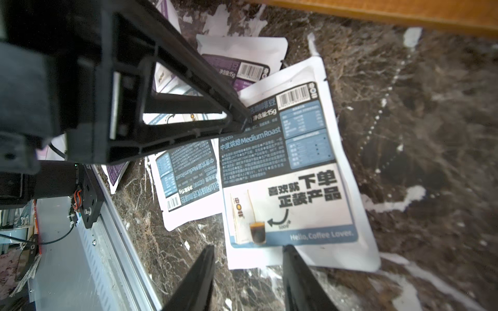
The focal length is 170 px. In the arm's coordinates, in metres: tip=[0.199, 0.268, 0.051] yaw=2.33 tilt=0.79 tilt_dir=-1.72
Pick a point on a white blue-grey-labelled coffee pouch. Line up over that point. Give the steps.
White blue-grey-labelled coffee pouch: pixel (290, 175)
Spot straight below the gripper: (273, 238)
Error right in the image: about 0.014 m
Error up in the image: about 0.041 m
Image right, in the arm's axes = (cos(yaw), sin(yaw)) = (cos(2.33), sin(2.33)) = (-0.688, 0.725)
Image up, in the arm's axes = (-sin(yaw), cos(yaw)) = (-0.725, -0.688)
Move = error right * image right + error up * image up = 0.014 * (-0.688, 0.725) + 0.041 * (-0.725, -0.688) = (-0.039, -0.018) m
Target = tip + move = (0.199, 0.268) + (-0.039, -0.018) = (0.160, 0.250) m
Length of the move = sqrt((-0.039)^2 + (-0.018)^2) = 0.043 m
Lined up already (within 0.02 m)? 0.043 >= 0.02, so no
